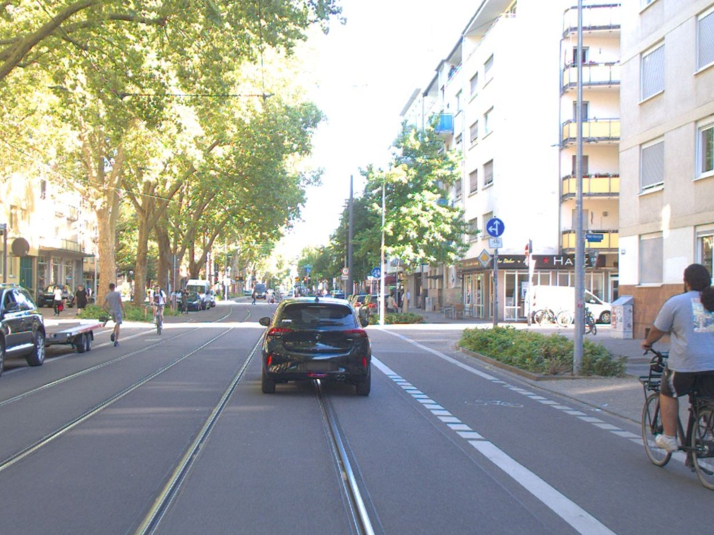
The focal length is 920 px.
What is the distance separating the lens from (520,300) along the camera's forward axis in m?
49.8

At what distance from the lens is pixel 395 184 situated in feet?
163

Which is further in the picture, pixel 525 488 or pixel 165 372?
pixel 165 372

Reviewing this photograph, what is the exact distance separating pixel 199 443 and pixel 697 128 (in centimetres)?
2071

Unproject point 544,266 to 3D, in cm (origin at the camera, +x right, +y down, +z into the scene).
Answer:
(997, -5, 4952)

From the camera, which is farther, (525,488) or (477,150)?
(477,150)

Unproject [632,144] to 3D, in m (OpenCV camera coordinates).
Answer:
(8.97, -3.83, 30.50)

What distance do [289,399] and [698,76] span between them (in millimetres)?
17551

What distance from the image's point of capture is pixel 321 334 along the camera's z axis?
13.2m

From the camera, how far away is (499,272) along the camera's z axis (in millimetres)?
49319

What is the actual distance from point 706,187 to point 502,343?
7068mm

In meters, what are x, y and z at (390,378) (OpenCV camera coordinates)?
(0.64, 2.02, 17.58)

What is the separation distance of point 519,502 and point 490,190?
148 ft

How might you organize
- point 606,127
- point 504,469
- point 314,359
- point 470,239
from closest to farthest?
point 504,469 < point 314,359 < point 606,127 < point 470,239

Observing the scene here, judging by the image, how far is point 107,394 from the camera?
44.7ft

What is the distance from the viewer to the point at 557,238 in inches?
1952

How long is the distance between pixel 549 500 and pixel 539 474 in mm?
1042

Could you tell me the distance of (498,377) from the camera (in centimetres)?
1909

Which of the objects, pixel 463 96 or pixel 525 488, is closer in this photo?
pixel 525 488

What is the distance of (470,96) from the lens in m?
57.8

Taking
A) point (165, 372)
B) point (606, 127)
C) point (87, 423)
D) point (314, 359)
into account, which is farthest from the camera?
point (606, 127)

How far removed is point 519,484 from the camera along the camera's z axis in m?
7.78

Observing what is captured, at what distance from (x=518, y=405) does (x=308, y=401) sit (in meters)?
3.21
